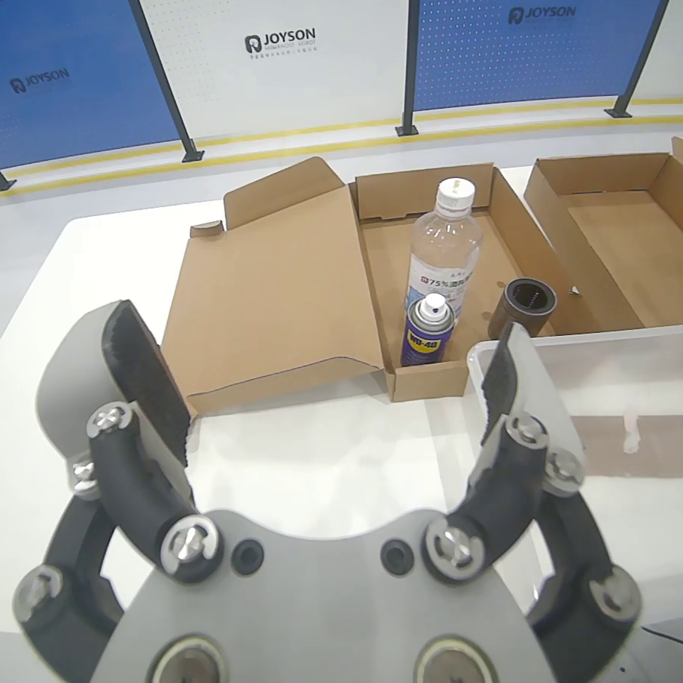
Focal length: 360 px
The blue spray can at (425, 331) is approximately 43 mm in width.
The segment joining the black cylinder at (523, 307) and the blue spray can at (425, 331) has a length of 114 mm.
In this image, the depth of the blue spray can at (425, 331) is roughly 321 mm.
